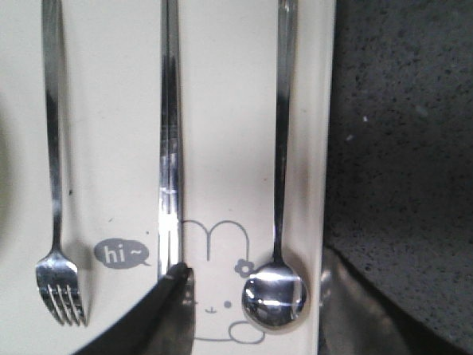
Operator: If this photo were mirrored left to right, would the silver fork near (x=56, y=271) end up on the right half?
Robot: yes
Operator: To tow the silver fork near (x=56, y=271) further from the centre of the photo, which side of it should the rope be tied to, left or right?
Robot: left
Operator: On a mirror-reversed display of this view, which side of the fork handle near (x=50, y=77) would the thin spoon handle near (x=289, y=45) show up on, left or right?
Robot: left
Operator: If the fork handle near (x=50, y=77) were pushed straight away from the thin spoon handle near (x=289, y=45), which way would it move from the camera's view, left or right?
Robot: left
